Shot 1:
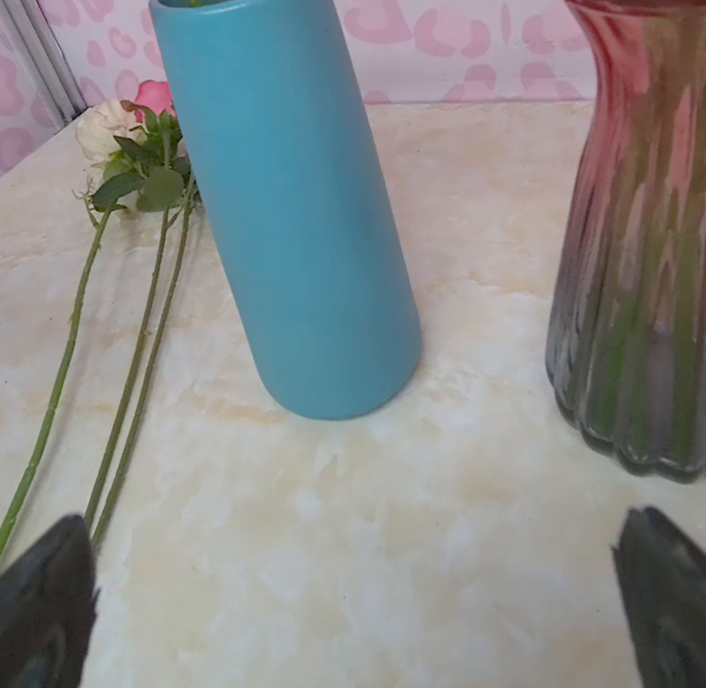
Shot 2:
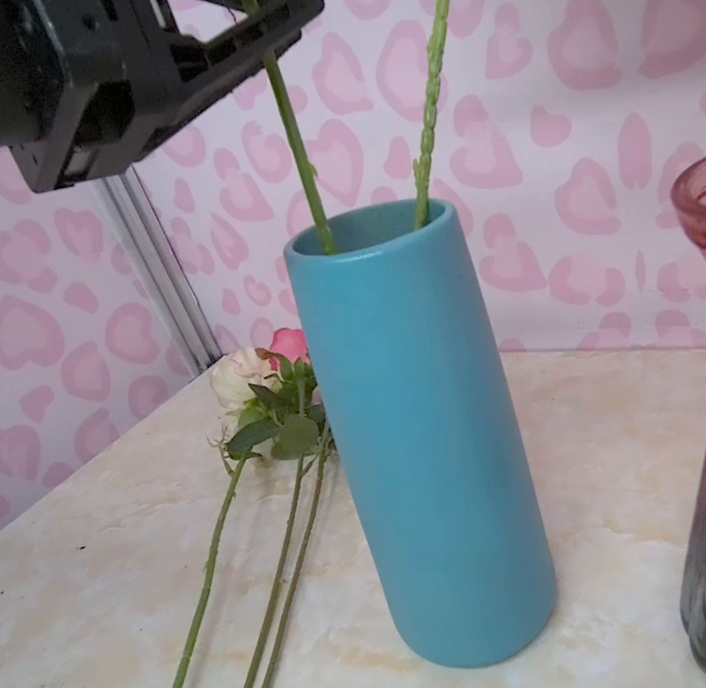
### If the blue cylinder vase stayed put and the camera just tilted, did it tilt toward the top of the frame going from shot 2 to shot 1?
No

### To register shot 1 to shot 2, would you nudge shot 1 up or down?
Down

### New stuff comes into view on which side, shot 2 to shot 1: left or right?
Right

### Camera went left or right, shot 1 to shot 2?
Left

